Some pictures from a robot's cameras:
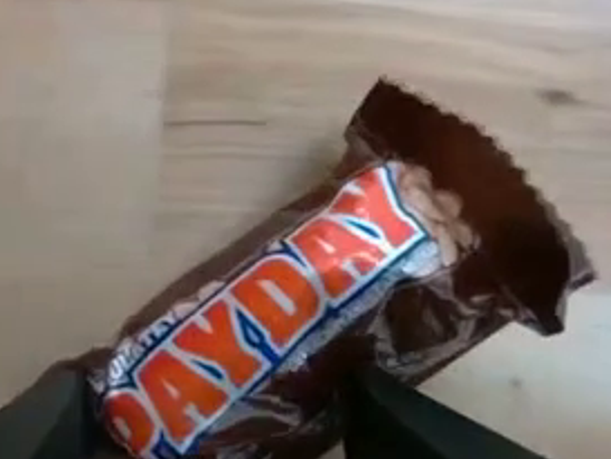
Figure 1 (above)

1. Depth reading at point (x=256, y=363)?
9.8 centimetres
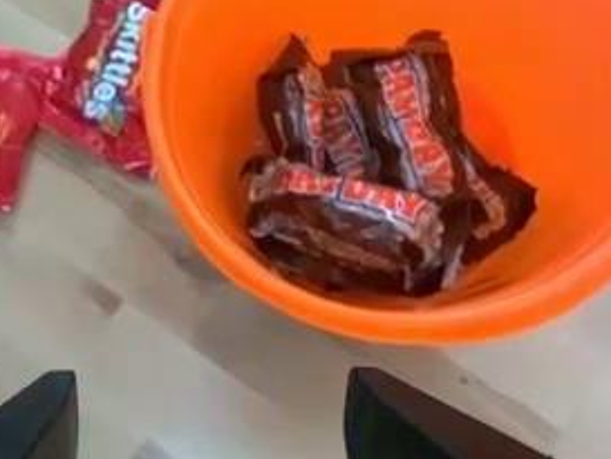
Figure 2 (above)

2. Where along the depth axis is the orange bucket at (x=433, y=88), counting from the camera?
29.0 centimetres
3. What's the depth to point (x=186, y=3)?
22.5 centimetres
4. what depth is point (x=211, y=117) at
25.4 centimetres
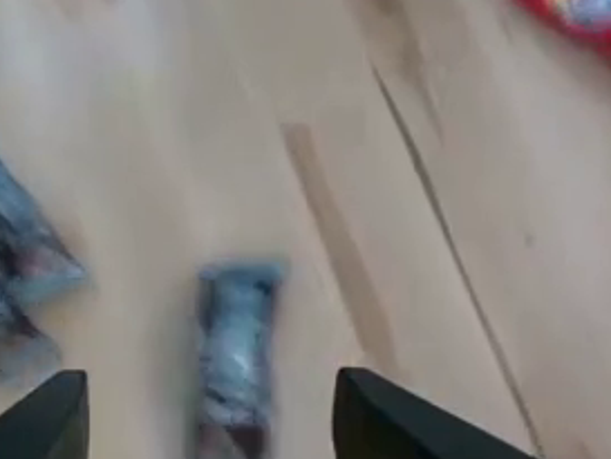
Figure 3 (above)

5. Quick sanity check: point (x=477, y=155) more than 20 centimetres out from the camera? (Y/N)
Y
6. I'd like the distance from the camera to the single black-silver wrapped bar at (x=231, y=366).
24.9 centimetres
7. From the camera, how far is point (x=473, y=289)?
28.2 centimetres
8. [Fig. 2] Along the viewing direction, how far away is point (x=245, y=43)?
26.3 centimetres
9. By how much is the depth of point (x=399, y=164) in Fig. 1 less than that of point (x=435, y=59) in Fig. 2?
18.6 centimetres
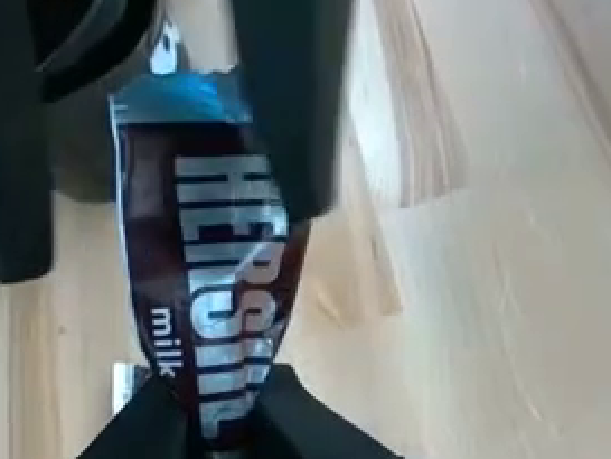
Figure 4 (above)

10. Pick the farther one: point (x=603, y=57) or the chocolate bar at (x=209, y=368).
point (x=603, y=57)
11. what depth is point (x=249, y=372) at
9.4 centimetres
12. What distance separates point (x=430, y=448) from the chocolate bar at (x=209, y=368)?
21.9 centimetres
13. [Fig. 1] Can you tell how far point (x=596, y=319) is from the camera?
13.9 centimetres
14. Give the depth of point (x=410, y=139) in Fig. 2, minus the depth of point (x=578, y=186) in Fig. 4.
-4.5 centimetres
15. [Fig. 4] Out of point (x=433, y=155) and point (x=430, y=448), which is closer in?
point (x=430, y=448)
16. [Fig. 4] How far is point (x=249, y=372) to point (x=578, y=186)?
25.8 centimetres
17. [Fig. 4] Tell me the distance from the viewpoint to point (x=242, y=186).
9.3 centimetres
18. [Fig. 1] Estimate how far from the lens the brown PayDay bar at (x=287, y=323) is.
9.9 centimetres
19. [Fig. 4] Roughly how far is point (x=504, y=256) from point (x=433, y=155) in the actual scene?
6.0 centimetres
